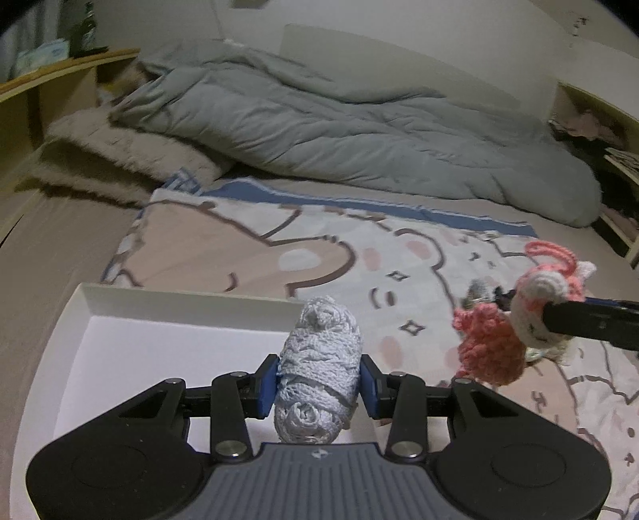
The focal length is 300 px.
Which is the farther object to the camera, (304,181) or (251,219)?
(304,181)

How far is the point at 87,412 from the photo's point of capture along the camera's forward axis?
8.52 inches

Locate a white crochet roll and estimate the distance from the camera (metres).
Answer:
[317,370], 0.134 metres

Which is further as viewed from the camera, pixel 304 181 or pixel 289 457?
pixel 304 181

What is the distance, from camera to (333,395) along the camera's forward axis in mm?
129

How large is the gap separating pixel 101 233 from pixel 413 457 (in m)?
0.567

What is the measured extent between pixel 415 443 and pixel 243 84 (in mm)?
812

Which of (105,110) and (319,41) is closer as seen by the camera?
(105,110)

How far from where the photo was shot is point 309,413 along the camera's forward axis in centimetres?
12.4

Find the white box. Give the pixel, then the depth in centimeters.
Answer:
(120,304), 29.1 centimeters

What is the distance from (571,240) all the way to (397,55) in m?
0.928

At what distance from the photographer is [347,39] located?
31.50 inches

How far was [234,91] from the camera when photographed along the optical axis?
0.562 metres

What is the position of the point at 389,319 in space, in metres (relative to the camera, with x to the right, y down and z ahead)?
(0.094, 0.031, 0.393)

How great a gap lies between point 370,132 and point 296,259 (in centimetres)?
48.9

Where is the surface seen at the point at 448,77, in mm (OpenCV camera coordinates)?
(536, -902, 910)

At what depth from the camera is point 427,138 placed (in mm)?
773

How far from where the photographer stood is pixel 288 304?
326 mm

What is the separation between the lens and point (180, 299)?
0.301 m
